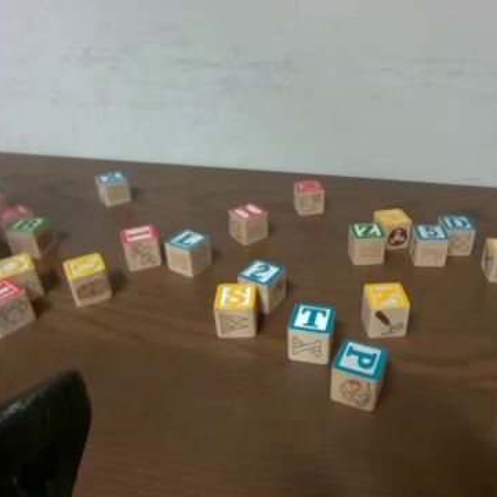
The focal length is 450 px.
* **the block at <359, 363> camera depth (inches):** 11
